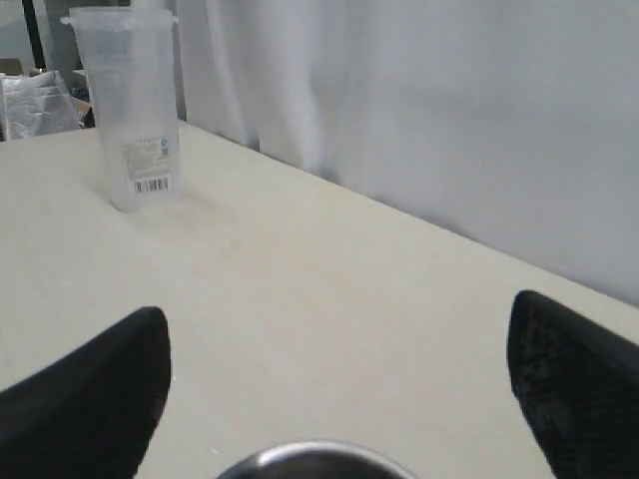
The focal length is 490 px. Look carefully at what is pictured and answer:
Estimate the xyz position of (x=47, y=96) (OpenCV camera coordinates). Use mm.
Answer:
(-1527, -692, 2799)

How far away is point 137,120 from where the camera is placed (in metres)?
0.43

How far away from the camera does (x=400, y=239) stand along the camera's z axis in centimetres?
44.5

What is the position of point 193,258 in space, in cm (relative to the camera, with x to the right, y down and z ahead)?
(-10.1, 3.2, 39.6)

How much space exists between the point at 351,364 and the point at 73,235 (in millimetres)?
275

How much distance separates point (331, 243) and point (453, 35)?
0.20 metres

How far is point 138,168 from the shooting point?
1.474 feet

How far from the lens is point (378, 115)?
1.618 ft

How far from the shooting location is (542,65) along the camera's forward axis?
369mm

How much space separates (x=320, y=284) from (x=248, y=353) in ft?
0.29

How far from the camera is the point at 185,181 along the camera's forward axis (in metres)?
0.55

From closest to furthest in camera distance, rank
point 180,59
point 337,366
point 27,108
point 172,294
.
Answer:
point 337,366, point 172,294, point 180,59, point 27,108

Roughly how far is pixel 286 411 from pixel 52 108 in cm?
294.5

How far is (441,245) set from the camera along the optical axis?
0.44m

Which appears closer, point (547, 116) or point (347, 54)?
point (547, 116)

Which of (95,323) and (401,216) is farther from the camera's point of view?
(401,216)

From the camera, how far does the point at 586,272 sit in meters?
0.39

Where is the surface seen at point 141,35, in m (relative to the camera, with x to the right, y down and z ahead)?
(-0.145, -0.151, 0.407)

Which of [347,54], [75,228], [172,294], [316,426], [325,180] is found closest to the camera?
[316,426]

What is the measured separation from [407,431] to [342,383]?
45 millimetres

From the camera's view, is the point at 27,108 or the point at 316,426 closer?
the point at 316,426

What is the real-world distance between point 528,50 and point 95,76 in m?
0.35

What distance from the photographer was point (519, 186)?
0.41 m
